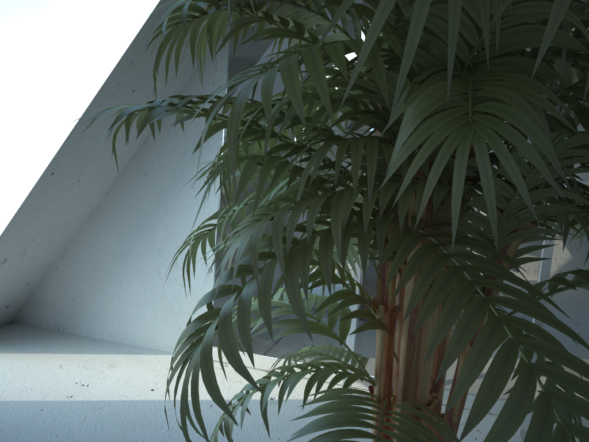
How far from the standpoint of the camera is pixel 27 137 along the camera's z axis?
5.80 ft

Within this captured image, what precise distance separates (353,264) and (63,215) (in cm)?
147

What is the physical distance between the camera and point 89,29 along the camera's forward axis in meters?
1.67

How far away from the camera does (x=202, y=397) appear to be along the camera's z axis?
1.79 meters

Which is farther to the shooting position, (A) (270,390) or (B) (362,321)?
(B) (362,321)

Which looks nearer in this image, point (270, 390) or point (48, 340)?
point (270, 390)

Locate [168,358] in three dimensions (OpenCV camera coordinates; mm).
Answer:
(-520, 570, 2109)

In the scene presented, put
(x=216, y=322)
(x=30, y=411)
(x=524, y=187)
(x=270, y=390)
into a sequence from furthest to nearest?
(x=30, y=411)
(x=270, y=390)
(x=216, y=322)
(x=524, y=187)

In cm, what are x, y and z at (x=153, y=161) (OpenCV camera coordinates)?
(-59, -25, 213)

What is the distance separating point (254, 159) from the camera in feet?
1.90

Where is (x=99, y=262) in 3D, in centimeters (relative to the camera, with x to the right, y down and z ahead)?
(-86, 18, 224)

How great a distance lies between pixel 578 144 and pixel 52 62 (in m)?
1.70

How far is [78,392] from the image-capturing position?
1756 millimetres

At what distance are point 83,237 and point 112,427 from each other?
98 cm

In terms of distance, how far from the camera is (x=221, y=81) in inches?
79.6

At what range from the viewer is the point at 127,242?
2197mm

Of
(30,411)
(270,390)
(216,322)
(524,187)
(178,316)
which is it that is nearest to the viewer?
(524,187)

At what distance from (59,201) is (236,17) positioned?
1.49m

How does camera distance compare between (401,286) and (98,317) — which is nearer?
(401,286)

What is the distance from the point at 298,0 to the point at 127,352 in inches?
69.1

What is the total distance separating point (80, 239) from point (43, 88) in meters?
0.75

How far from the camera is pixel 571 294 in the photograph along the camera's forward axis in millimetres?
2323

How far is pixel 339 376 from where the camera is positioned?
698mm
